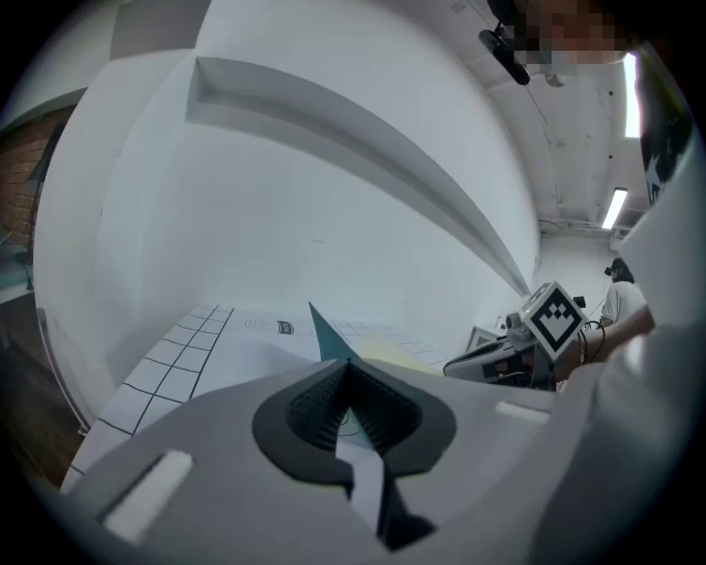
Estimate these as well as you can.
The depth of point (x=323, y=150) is 20.1in.
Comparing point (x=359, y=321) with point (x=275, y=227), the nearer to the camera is point (x=275, y=227).
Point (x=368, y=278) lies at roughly 27.8in from the camera.
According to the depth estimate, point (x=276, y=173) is 18.2in from the camera.
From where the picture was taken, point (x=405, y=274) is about 31.6in away.
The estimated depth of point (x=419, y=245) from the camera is 32.0in.
